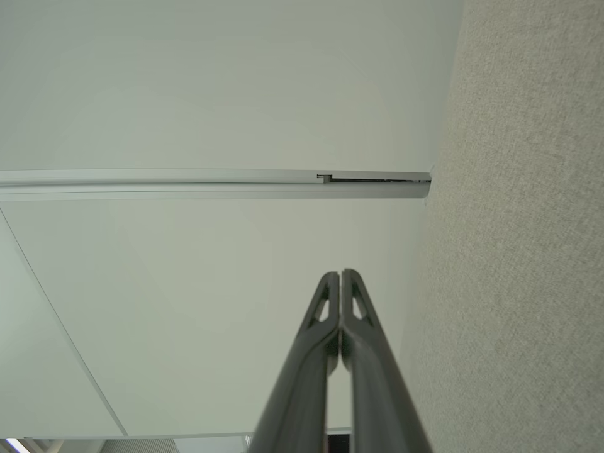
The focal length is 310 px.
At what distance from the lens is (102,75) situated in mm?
694

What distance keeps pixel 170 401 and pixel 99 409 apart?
0.253 metres

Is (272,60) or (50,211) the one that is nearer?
(272,60)

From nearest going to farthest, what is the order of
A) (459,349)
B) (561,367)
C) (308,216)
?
1. (561,367)
2. (459,349)
3. (308,216)

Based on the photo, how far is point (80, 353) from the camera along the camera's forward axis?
102.5 centimetres

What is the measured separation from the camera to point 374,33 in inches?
23.80

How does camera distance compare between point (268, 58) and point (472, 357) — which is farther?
point (268, 58)

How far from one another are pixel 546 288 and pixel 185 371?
1086mm

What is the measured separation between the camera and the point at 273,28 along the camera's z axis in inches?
24.57

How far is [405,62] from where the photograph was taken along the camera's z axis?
2.022ft

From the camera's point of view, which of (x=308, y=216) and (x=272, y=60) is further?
(x=308, y=216)

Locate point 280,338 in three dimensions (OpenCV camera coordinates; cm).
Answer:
(-6.5, 33.9, 93.1)

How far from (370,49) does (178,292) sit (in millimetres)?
770

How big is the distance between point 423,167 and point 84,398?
129.9 cm

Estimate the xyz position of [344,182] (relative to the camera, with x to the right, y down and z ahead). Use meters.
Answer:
(0.098, -0.101, 0.730)

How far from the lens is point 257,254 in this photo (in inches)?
32.57

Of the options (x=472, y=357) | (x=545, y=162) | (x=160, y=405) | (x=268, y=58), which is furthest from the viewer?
(x=160, y=405)

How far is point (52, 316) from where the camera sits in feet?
3.101

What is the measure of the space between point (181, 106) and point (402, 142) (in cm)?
47.5

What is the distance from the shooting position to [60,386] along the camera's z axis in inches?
41.61

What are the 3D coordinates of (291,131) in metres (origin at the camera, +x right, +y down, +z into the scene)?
(-0.022, -0.203, 0.694)

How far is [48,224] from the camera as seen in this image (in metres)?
0.859

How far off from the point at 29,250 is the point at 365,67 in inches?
38.52
